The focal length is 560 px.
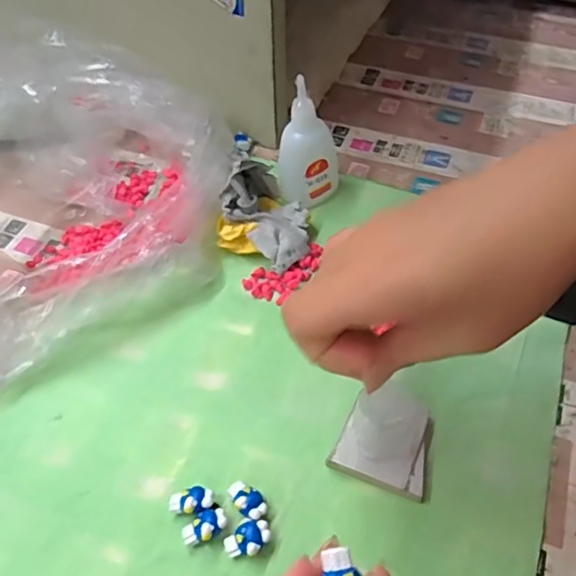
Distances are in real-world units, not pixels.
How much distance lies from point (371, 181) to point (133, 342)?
216 millimetres

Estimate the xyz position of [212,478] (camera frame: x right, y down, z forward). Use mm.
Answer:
(-40, 100, 296)

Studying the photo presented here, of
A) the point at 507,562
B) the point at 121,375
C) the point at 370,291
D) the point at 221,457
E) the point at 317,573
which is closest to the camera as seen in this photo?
the point at 317,573

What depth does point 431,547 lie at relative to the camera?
272 millimetres

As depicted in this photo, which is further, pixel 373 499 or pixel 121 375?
pixel 121 375

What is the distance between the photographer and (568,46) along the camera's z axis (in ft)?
1.782

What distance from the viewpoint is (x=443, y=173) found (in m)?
0.445

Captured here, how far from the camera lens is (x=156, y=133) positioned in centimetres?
42.5

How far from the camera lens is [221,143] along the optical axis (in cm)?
43.9

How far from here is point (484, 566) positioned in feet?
0.875

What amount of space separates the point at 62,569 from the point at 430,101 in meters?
0.447

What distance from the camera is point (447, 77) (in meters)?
0.521

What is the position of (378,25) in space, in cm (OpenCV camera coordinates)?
(9.4, -27.2, 58.5)

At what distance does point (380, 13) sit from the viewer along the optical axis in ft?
1.958

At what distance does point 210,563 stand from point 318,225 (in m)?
0.234

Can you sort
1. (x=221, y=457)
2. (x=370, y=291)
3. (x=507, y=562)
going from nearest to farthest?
(x=370, y=291) < (x=507, y=562) < (x=221, y=457)

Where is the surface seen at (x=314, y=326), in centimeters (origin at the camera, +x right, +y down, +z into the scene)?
(1.0, 1.5, 21.3)

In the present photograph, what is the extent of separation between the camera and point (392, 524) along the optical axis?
27.8cm

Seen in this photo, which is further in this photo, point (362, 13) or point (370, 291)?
point (362, 13)

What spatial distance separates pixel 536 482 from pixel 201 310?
0.711ft

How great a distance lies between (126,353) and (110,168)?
17.0cm

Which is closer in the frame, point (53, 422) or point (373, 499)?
point (373, 499)

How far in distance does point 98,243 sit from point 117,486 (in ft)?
0.580
